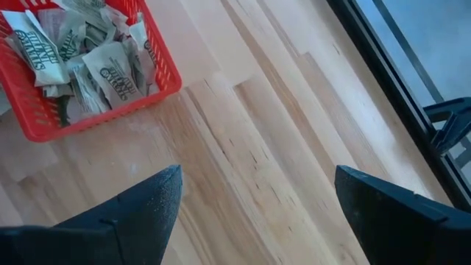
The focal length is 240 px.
For a student exercise: find the displacement, in the gripper frame, from the fingertips to the red basket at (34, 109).
16.3 centimetres to the left, 1.1 centimetres up and 7.5 centimetres forward in the hand's frame.
